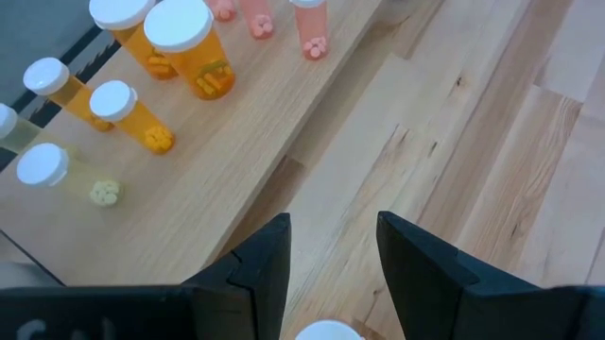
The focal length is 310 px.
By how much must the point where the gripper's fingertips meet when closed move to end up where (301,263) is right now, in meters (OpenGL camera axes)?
(-0.014, -0.055, -0.142)

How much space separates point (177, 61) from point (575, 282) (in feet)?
1.090

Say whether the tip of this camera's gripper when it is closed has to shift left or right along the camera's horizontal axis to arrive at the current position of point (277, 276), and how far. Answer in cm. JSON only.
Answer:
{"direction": "left", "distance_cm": 1.7}

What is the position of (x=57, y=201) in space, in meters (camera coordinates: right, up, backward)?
(-0.198, -0.023, -0.241)

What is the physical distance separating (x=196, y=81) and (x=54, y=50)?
6.258 ft

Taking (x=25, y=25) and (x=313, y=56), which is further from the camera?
(x=25, y=25)

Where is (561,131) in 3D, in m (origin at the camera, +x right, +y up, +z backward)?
(0.225, 0.037, -0.267)

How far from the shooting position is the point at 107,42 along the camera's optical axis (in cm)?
155.9

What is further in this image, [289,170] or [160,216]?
[289,170]

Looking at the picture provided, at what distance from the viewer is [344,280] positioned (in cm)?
24.3

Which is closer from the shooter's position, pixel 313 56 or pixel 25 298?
pixel 25 298

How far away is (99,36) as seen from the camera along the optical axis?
5.196 ft

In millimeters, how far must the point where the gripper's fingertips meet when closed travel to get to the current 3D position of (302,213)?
157

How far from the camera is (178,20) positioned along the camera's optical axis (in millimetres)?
205

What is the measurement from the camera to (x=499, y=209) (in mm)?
249

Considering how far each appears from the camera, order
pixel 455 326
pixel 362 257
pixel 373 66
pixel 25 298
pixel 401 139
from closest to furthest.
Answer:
pixel 25 298 < pixel 455 326 < pixel 362 257 < pixel 401 139 < pixel 373 66

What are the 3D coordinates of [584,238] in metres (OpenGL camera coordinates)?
(0.217, -0.051, -0.235)

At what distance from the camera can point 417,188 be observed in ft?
0.863

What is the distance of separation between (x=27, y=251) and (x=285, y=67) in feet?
0.811

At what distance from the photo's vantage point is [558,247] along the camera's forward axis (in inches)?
9.25

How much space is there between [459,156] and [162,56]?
0.268 m

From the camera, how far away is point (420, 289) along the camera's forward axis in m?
0.074

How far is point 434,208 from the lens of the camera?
0.838 ft

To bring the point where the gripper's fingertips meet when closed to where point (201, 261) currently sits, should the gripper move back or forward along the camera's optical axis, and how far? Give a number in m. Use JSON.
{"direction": "forward", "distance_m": 0.104}

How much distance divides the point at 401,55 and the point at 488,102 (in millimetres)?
96

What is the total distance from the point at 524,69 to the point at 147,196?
35.8cm

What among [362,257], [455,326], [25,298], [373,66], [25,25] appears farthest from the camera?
[25,25]
